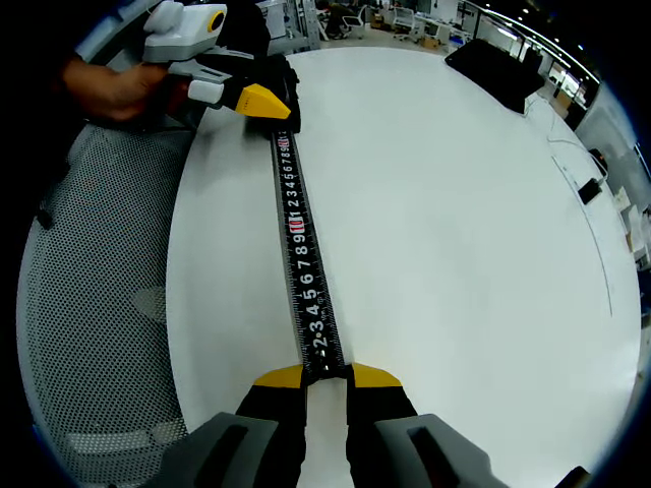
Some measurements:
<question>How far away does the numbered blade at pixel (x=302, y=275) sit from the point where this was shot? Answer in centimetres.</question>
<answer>about 12.7 cm</answer>
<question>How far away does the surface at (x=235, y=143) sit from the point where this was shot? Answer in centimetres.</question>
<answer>about 20.6 cm</answer>
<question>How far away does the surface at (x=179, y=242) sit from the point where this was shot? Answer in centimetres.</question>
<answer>about 16.8 cm</answer>
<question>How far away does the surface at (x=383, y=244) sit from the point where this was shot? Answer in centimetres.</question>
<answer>about 15.3 cm</answer>
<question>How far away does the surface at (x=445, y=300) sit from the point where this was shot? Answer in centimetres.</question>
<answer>about 13.6 cm</answer>
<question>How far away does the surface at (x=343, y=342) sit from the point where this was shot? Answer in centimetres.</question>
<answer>about 13.3 cm</answer>
